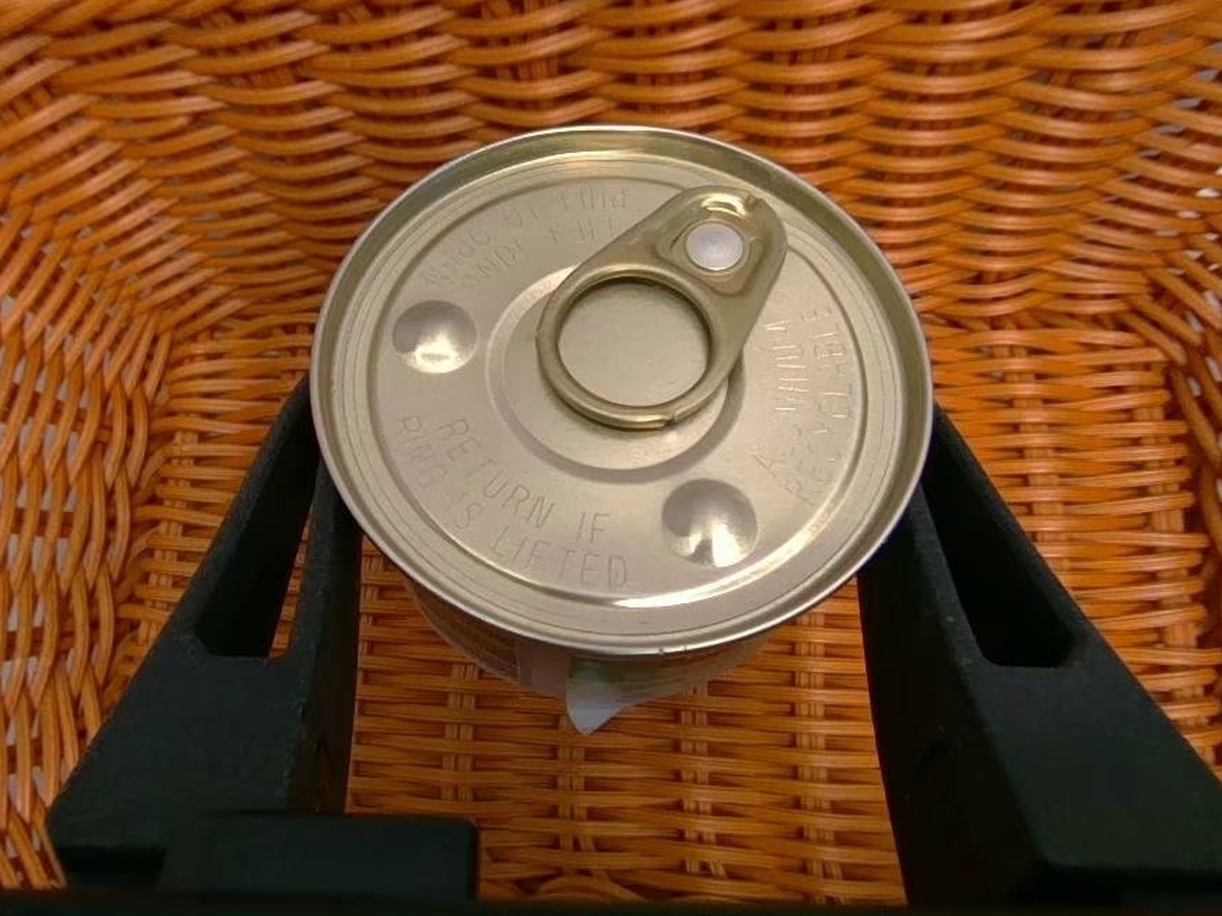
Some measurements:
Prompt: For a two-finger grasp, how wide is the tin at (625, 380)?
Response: The width of the tin at (625, 380) is 65 millimeters.

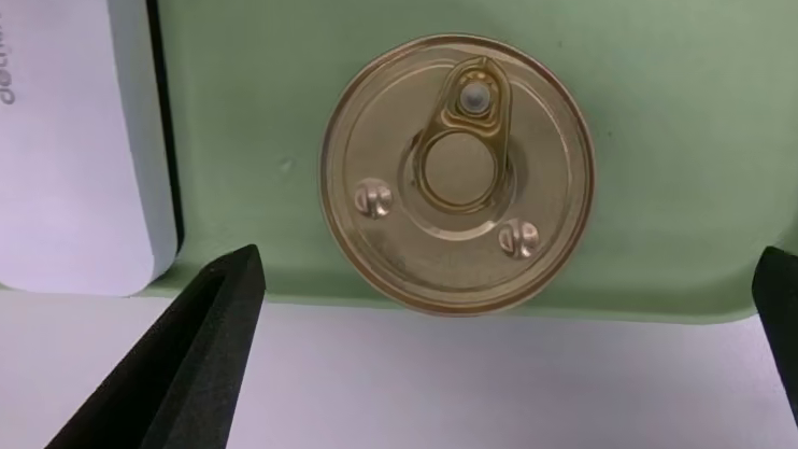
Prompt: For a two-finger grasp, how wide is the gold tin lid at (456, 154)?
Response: The width of the gold tin lid at (456, 154) is 64 millimeters.

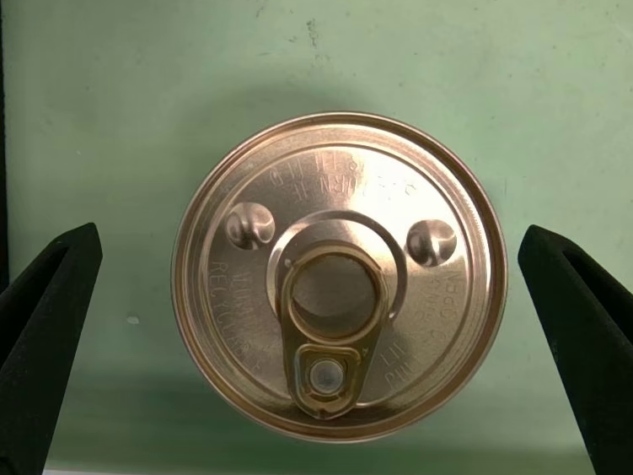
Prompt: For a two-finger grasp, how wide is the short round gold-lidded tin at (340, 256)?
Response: The width of the short round gold-lidded tin at (340, 256) is 67 millimeters.

